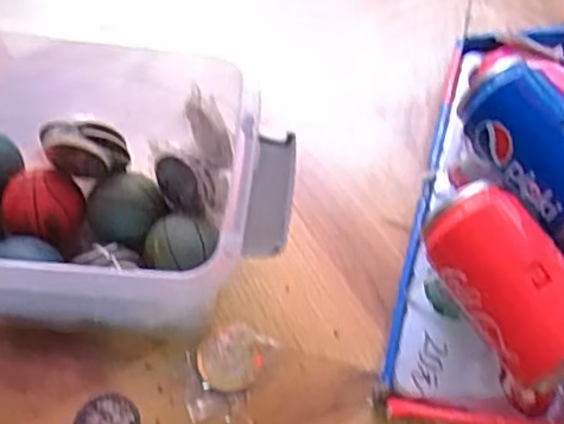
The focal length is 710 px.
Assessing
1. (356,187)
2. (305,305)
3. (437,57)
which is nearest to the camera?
(305,305)

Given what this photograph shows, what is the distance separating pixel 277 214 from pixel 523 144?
166 mm

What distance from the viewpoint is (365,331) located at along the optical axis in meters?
0.530

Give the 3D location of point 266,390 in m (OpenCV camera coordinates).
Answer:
(-0.011, 0.128, 0.509)

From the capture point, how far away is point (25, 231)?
1.677 feet

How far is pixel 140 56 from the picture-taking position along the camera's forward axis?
0.604m

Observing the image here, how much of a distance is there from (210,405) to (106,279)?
15.2 cm

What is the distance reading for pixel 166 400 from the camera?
50.1 centimetres

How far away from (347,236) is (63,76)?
0.276 meters

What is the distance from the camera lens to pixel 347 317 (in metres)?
0.535

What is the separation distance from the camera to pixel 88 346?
1.701 ft

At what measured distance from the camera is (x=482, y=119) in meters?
0.474

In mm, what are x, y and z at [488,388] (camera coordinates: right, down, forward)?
(141, 121, 483)

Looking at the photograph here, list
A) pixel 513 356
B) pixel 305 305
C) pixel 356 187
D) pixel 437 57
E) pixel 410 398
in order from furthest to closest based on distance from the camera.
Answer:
1. pixel 437 57
2. pixel 356 187
3. pixel 305 305
4. pixel 410 398
5. pixel 513 356

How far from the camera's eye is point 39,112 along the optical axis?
626mm

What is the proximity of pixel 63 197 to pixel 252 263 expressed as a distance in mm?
147

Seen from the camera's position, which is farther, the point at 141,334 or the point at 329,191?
the point at 329,191

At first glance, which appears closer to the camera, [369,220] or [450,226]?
[450,226]

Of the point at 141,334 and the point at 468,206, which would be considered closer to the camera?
the point at 468,206

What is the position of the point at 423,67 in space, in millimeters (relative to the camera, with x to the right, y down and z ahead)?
(129, -133, 654)

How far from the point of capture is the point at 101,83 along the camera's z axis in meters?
0.615

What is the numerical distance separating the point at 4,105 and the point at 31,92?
25 mm

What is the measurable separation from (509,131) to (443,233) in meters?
0.092
